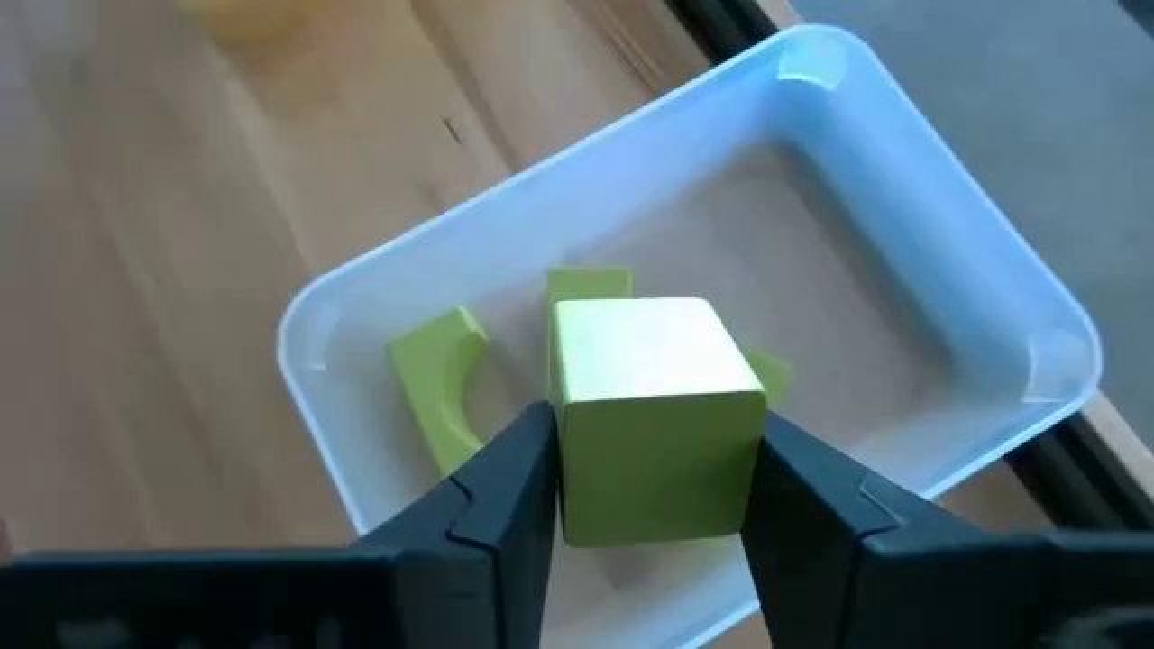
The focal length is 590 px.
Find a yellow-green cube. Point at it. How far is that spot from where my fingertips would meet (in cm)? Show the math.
Where the fingertips would meet: pixel (642, 426), depth ≈ 10.9 cm
Yellow-green cube: pixel (659, 395), depth ≈ 8.0 cm
Ahead = object depth - fingertip depth = 8.0 - 10.9 = -2.9 cm
Right of the fingertips ≈ -0.1 cm
Down from the fingertips ≈ -0.9 cm
Distance = √(ahead² + right² + down²) = √((-2.9)² + (-0.1)² + (-0.9)²) = 3.0 cm
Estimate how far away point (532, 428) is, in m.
0.093
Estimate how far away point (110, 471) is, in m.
0.214
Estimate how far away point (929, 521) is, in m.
0.063
